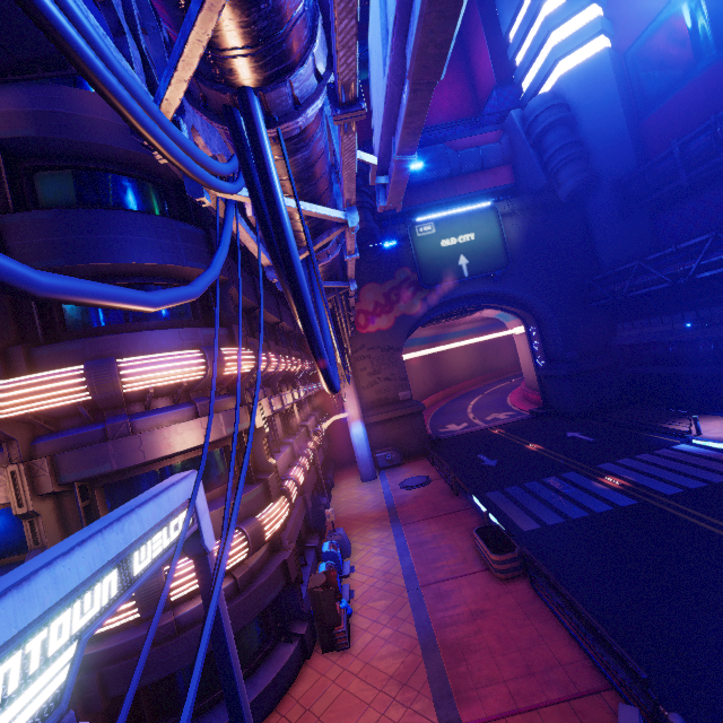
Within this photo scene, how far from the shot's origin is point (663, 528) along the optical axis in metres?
13.1

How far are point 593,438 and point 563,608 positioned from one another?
58.1 ft

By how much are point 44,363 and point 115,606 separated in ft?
24.1

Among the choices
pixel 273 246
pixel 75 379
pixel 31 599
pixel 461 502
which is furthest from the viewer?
pixel 461 502

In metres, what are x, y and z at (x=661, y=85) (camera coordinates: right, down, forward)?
(20.95, -19.29, 25.25)

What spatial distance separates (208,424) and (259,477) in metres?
8.56

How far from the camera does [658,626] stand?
9.26 m

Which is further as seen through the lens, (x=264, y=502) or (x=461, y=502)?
(x=461, y=502)

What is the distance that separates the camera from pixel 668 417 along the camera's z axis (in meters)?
24.2

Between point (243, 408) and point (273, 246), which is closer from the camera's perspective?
point (273, 246)

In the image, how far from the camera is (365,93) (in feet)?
134

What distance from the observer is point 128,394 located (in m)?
8.23

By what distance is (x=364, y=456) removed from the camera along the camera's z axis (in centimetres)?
2564

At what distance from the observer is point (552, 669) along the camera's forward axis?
8.57 metres

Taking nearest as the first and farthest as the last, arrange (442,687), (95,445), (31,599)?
(31,599) < (95,445) < (442,687)

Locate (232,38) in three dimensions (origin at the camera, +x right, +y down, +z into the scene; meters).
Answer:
(-1.06, -2.64, 2.96)

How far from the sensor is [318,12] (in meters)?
3.51

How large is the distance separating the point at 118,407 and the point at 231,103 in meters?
7.41

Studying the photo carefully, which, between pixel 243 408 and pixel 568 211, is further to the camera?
pixel 568 211

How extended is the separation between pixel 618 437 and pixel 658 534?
11982 millimetres

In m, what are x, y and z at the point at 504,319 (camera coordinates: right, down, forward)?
(16.15, -4.79, 40.84)

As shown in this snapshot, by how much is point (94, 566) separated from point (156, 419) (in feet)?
22.4

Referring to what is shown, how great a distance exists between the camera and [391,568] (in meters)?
14.3
